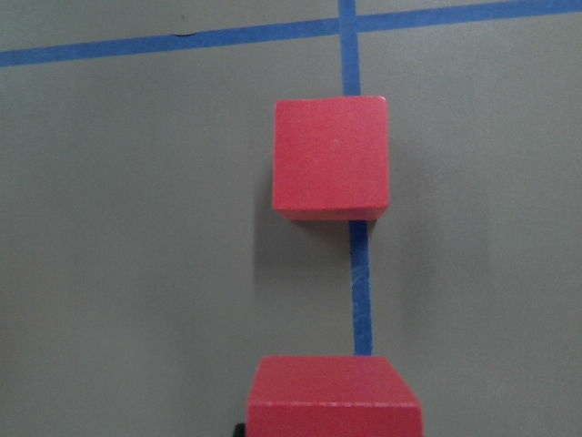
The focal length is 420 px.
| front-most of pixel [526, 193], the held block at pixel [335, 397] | held block at pixel [335, 397] |
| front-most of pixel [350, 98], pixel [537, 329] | pixel [350, 98] |
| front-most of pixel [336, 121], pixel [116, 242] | pixel [336, 121] |
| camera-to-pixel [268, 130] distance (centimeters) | 23.9 |
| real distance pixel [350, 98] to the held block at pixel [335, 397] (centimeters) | 12.2 |
